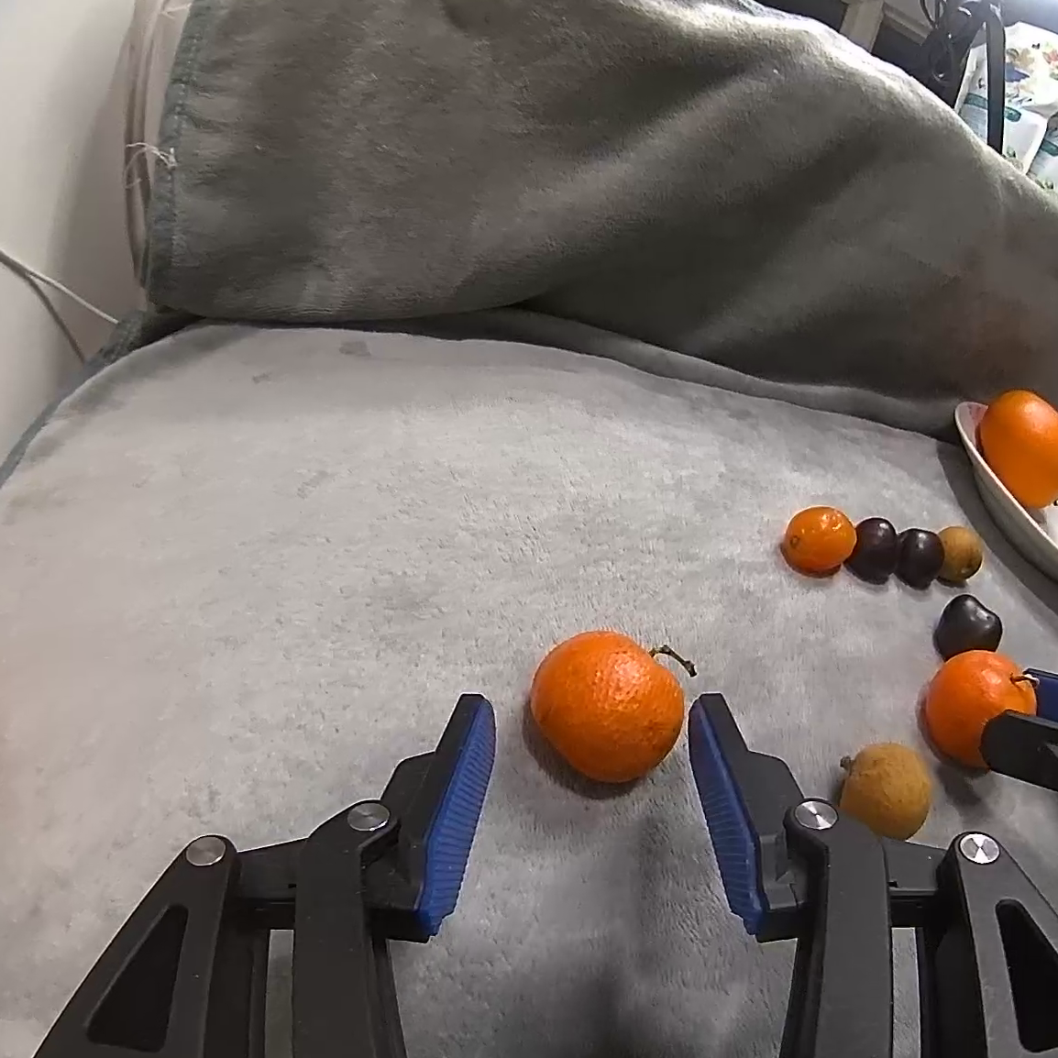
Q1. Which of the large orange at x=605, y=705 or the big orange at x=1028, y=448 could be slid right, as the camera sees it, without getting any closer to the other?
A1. the big orange

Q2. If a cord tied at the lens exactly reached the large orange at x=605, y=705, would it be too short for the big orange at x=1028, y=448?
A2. yes

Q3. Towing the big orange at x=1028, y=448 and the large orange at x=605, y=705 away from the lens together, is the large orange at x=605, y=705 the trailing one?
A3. yes

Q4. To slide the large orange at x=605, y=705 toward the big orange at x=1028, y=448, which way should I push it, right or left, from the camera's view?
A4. right

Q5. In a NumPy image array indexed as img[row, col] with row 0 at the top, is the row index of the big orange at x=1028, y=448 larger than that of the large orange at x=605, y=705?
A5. no

